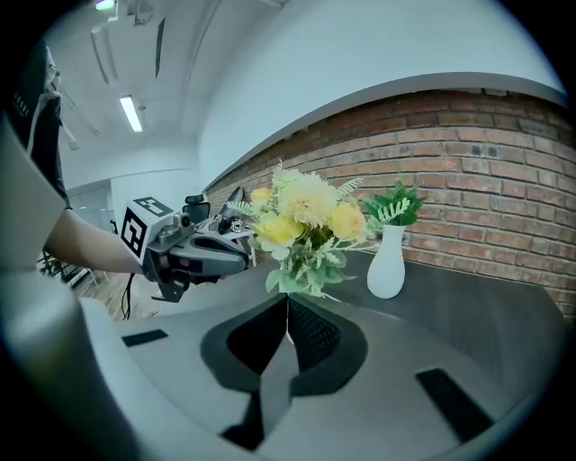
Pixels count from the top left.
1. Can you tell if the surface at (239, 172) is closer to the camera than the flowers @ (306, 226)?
no
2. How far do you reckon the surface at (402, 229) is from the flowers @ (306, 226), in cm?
28.6 cm
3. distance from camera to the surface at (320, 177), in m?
0.724 m
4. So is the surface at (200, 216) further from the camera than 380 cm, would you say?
no
